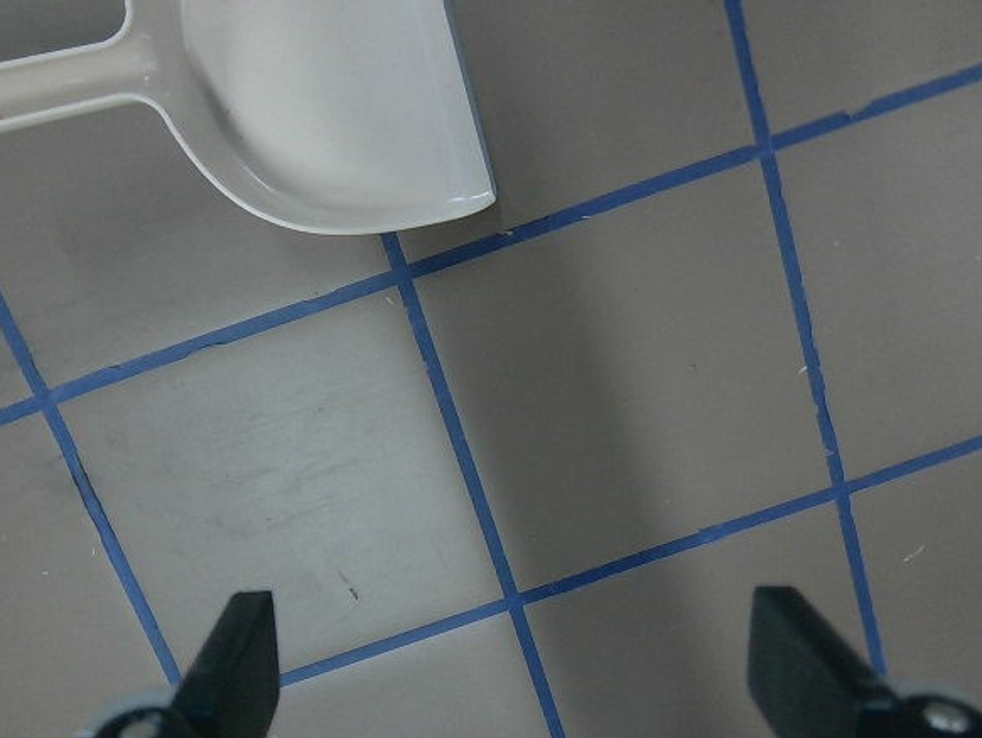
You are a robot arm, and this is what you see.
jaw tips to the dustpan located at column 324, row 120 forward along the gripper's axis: 345 mm
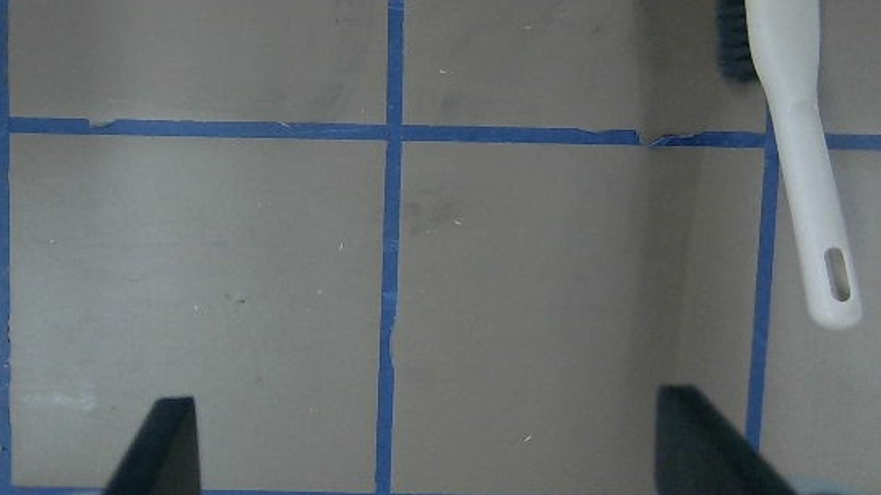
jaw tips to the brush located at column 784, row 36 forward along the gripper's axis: 264 mm
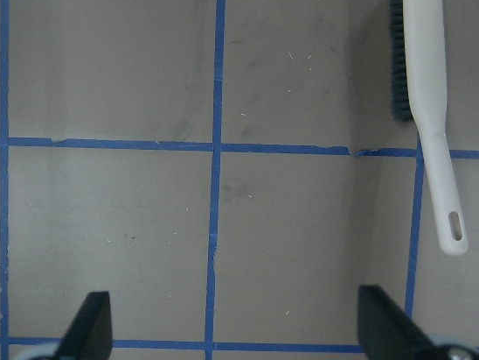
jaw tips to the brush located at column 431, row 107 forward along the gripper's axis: 261 mm
